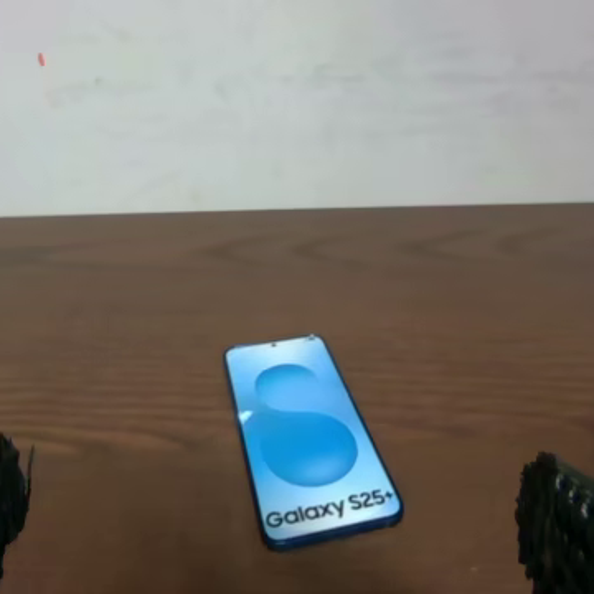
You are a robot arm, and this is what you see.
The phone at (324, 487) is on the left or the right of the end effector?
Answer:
Right
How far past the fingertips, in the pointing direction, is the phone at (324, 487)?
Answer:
Around 14.2 cm
